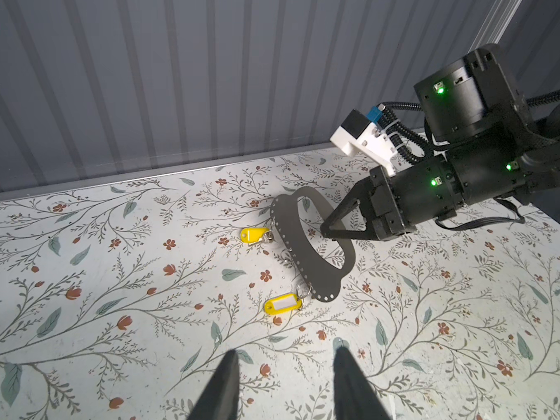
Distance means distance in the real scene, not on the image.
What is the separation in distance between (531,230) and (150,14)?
73.4 centimetres

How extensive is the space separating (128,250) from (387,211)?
335 millimetres

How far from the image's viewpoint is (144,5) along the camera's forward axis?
0.367 m

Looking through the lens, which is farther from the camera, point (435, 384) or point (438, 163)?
point (435, 384)

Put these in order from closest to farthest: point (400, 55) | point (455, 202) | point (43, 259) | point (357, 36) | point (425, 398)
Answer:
1. point (455, 202)
2. point (425, 398)
3. point (43, 259)
4. point (357, 36)
5. point (400, 55)

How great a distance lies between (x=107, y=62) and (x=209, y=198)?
230mm

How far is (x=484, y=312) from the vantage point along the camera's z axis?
390 mm

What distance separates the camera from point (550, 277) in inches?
17.76

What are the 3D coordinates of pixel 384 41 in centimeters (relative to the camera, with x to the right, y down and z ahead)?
(21.3, -32.2, 55.5)

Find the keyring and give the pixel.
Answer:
(288,236)

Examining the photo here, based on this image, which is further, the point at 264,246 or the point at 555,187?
the point at 264,246

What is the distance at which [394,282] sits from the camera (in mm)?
405

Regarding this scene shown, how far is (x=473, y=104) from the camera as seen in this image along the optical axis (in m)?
0.234

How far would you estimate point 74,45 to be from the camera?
1.202 ft

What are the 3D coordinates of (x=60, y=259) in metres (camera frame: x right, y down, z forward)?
(-0.280, 0.058, 0.361)

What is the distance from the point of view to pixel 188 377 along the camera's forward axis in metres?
0.293

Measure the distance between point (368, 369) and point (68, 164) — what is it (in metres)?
0.530

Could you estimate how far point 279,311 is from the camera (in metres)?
0.350
